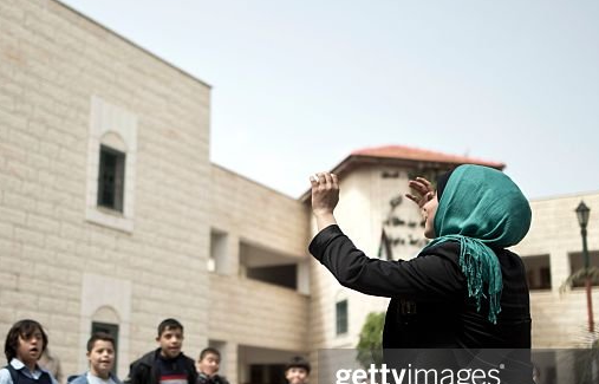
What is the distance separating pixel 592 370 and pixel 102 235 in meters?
10.3

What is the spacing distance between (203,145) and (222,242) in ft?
13.5

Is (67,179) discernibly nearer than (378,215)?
Yes

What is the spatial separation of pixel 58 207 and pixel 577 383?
408 inches

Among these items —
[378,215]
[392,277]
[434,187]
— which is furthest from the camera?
[378,215]

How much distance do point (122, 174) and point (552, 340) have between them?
52.9 ft

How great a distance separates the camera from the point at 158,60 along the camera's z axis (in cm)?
1992

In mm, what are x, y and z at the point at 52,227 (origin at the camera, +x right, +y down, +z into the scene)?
(-5136, 721, 16063)

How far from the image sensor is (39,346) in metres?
5.34

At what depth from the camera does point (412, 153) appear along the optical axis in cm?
2779

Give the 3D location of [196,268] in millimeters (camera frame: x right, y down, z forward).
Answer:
(-2640, 1969, 20155)

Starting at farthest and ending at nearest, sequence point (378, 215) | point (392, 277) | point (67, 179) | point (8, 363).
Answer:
point (378, 215)
point (67, 179)
point (8, 363)
point (392, 277)

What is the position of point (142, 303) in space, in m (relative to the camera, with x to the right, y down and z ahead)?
(-3.67, 2.59, 18.16)

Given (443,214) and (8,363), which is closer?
(443,214)

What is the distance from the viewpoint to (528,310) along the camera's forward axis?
2.91 m

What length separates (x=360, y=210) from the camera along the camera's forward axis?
88.0 feet

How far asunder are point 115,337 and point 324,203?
1527 centimetres

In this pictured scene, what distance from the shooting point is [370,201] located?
87.5ft

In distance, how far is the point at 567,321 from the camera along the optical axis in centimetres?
2686

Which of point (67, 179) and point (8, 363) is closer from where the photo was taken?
point (8, 363)

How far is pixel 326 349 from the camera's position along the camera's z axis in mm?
25389

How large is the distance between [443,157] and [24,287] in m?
16.7

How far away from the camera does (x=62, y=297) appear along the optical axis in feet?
52.5
